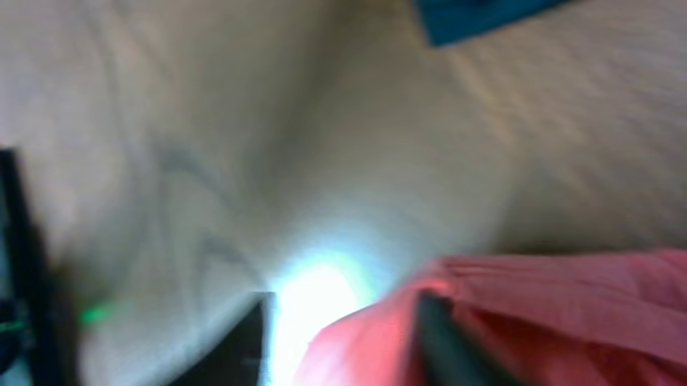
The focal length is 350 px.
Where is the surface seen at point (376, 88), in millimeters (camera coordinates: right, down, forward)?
(26, -74, 251)

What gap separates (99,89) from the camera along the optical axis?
35.1 centimetres

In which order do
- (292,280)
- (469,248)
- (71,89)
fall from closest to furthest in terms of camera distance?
(469,248) → (292,280) → (71,89)

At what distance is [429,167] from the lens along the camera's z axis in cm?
22.7

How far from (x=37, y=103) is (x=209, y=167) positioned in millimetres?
258

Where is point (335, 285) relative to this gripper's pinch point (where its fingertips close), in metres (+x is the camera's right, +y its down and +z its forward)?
(-0.003, 0.028, 0.137)

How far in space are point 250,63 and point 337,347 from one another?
23.2 cm

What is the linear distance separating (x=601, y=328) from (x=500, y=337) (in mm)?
46

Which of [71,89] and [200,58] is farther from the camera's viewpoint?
[71,89]

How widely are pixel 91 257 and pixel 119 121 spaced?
0.423ft

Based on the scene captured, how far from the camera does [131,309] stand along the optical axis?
283mm

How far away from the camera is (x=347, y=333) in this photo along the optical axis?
0.701 feet

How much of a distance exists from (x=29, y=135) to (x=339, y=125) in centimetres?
35.6

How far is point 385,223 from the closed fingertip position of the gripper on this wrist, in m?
0.138

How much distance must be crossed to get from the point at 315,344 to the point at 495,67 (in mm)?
216

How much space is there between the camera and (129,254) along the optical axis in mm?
294

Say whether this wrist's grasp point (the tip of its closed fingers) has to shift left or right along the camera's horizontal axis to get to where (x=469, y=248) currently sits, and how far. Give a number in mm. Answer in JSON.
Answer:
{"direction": "right", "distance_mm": 78}

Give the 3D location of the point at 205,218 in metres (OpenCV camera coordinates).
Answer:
(-0.107, 0.021, 0.276)

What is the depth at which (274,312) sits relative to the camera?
0.242 meters

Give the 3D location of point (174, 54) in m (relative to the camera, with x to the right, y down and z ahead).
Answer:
(-0.157, -0.130, 0.326)

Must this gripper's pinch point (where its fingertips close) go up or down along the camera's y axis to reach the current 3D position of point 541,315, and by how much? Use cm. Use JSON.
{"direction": "down", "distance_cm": 2.9}

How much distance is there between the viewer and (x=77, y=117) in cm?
35.3

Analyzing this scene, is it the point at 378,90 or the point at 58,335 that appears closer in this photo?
the point at 378,90

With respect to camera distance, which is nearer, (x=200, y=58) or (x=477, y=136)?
(x=477, y=136)

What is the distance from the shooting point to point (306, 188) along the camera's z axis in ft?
0.830

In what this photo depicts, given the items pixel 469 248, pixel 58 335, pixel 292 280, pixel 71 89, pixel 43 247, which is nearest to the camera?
pixel 469 248

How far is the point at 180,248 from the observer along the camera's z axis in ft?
0.913
